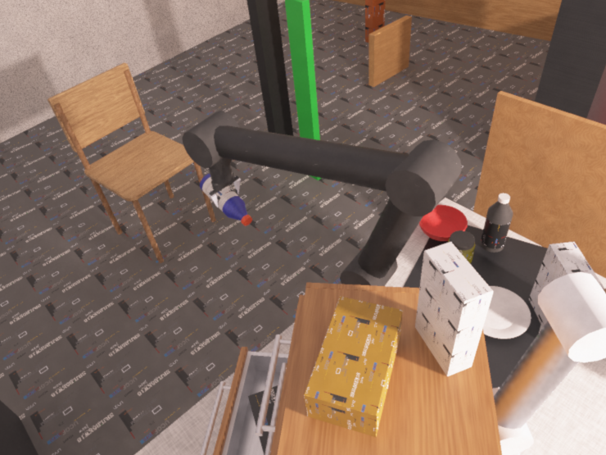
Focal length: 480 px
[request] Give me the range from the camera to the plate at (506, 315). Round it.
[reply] 1.3 meters
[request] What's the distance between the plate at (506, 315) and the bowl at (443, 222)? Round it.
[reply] 0.4 meters
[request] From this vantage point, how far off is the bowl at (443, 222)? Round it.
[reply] 1.5 meters
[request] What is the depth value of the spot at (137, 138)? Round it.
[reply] 2.6 meters
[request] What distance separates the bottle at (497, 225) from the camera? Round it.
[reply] 1.4 meters
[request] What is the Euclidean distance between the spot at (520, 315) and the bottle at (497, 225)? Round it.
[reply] 0.3 meters
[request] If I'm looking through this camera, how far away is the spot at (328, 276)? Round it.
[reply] 2.4 meters
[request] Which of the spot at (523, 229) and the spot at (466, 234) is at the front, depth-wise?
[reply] the spot at (466, 234)
